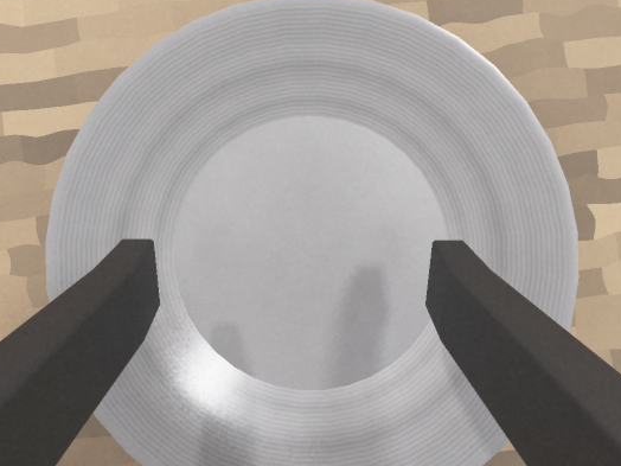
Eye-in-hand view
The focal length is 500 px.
### Want to know: the plate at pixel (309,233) or the spot at pixel (447,127), nearer the gripper tips?
The plate.

### In the end effector frame, what up/down move lines me up with the spot at pixel (111,425), in centimetres?
Down by 5.9 cm.

### For the spot at pixel (396,286), give the up-or-down offset from the gripper's boresight in the wrist image. Answer in centimetres.
Down by 2.5 cm.

### The spot at pixel (111,425) sits on which side of the fingers, left or right?
Left.

### Does the spot at pixel (396,286) lie left or right of the jaws?
Right.

